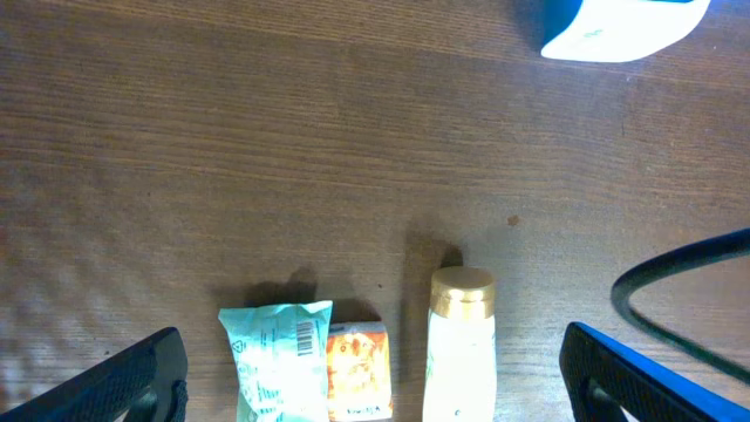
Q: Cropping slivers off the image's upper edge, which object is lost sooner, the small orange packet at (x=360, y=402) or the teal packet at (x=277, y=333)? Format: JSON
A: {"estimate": "the teal packet"}
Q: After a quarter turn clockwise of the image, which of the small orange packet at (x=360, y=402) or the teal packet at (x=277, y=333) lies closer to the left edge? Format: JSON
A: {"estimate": "the small orange packet"}
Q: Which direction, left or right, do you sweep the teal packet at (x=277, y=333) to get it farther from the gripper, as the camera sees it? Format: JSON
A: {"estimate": "left"}
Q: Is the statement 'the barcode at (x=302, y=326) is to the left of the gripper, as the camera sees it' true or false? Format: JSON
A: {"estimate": "true"}
